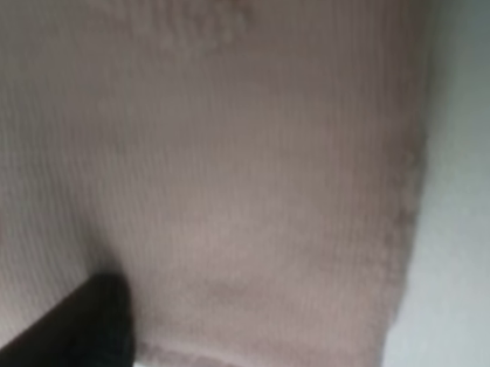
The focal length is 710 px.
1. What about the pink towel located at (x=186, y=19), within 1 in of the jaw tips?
Nope.
